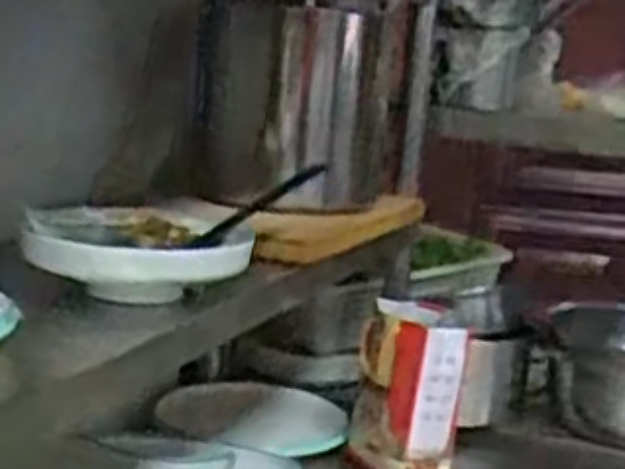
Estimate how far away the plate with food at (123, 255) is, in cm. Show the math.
Endpoints: (21, 254), (250, 258)
Physical size ≈ 19.8 cm
Size in pixels = √((250 − 21)² + (258 − 254)²) = 229 px
Focal length ≈ 1220 px
Depth = focal length × physical size / size in pixels = 1220 × 19.8 / 229 = 105.5 cm
